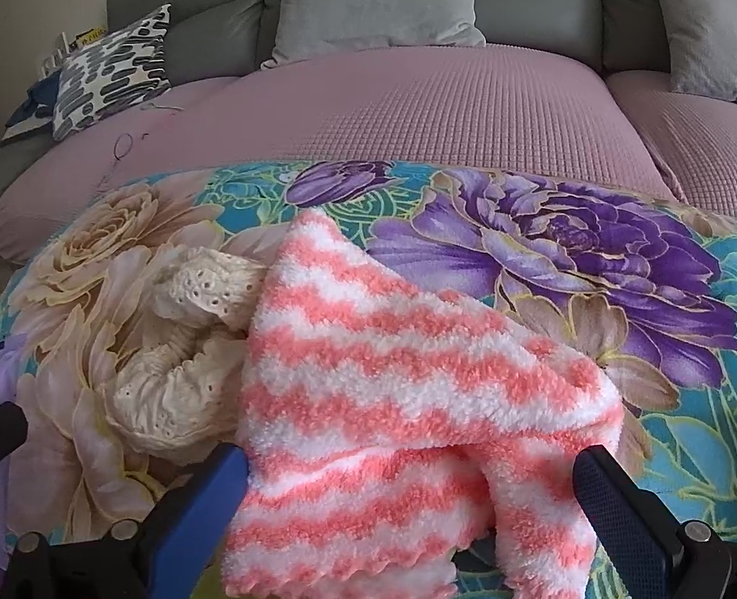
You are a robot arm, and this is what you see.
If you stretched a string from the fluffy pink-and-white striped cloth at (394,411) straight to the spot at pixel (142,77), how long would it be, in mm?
1123
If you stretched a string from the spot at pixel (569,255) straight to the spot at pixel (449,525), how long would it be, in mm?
151
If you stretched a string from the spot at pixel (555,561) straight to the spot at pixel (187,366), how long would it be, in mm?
137
